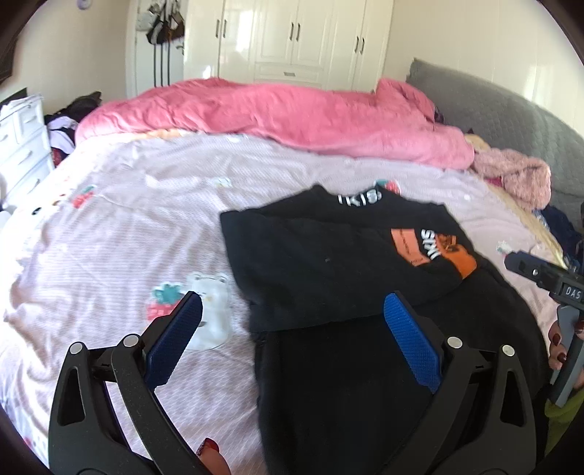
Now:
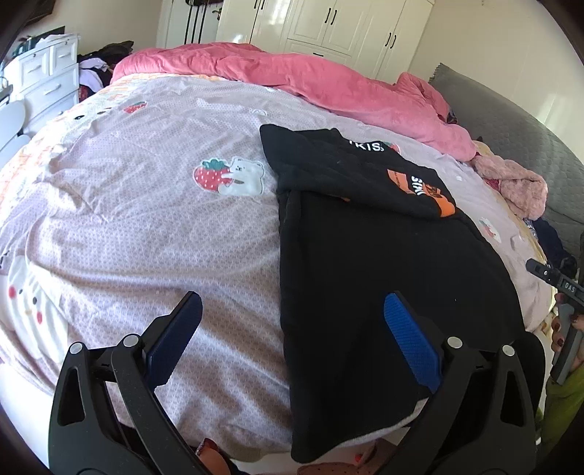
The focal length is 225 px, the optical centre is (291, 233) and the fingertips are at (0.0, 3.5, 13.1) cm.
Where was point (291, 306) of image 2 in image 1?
out of view
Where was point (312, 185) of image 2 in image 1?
[292, 321]
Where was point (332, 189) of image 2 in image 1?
[322, 315]
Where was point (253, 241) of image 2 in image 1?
[228, 423]
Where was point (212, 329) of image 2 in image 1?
out of view
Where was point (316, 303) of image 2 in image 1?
out of view
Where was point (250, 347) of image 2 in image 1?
out of view
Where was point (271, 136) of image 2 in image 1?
[234, 234]
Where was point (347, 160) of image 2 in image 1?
[339, 242]
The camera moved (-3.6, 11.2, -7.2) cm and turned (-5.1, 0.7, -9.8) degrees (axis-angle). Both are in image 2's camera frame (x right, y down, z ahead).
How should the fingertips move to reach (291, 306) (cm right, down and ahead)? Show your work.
In image 1: out of view, so can't triangulate
Depth ≈ 15.8 cm
Right of the camera ≈ 0.0 cm
Down from the camera ≈ 5.3 cm
From the fingertips = (right, down, depth) - fingertips = (0.0, 5.3, 15.8) - (0.0, 3.5, 13.1) = (0.0, 1.8, 2.7) cm
If I closed now, would that point be between the fingertips? no
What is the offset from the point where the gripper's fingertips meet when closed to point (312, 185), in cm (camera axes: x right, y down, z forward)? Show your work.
In image 1: (292, 321)
Lens distortion: small
With the camera's turn undone = (292, 321) rotated by (5.1, -0.7, 9.8) degrees = (276, 297)
Shift in y = 297 - 185 = 112 px
Pixels from centre = 297 - 233 = 64 px
Depth = (focal length · move down - pixels from centre · move ahead) / shift = (225 · 11.2 - 64 · (-7.2)) / 112 = (2520 - (-460.8)) / 112 = 2980.8 / 112 = 26.6 cm
Right of the camera = (x - centre x) · depth / focal length = (312 - 291) · 26.6 / 225 = 2.5 cm
Down from the camera = (y - centre y) · depth / focal length = (185 - 233) · 26.6 / 225 = -5.7 cm
From the fingertips = (right, down, depth) - fingertips = (2.5, -5.7, 26.6) - (0.0, 3.5, 13.1) = (2.5, -9.2, 13.5) cm
If I closed now, would that point be between the fingertips? no
